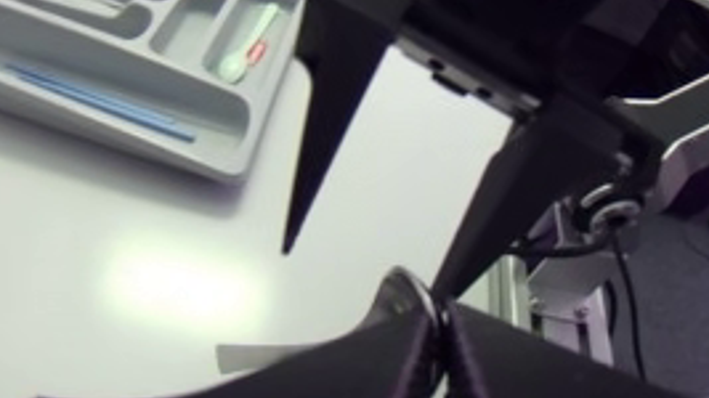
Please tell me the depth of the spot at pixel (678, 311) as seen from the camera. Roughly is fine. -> It's roughly 1501 millimetres from the lens.
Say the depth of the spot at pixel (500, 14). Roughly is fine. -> Roughly 185 millimetres.
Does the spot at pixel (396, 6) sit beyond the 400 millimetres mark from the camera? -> Nope.
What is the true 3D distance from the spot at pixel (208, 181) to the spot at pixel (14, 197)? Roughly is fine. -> My estimate is 156 millimetres.
